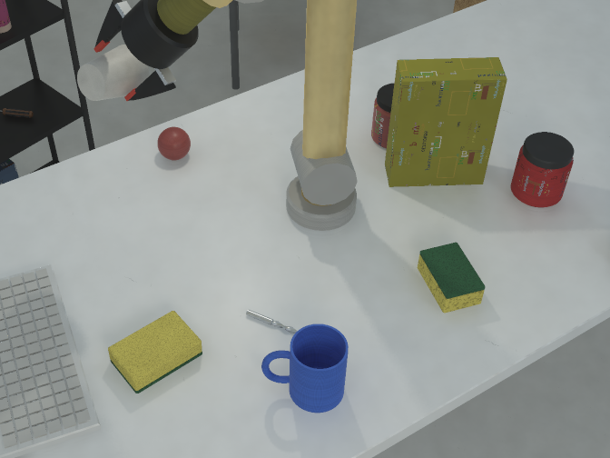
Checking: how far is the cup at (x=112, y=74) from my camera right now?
That's 115 centimeters.
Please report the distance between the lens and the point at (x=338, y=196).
I'd estimate 137 centimeters.
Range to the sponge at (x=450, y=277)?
Roughly 130 centimeters.
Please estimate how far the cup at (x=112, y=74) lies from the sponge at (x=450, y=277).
Close to 56 centimeters.
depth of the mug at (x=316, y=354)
120 centimeters.
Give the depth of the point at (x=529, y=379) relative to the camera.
Maybe 237 centimeters.
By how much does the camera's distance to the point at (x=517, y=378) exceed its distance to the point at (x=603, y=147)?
80 centimeters more distance.
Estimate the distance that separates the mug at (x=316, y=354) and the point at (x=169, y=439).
22 centimeters
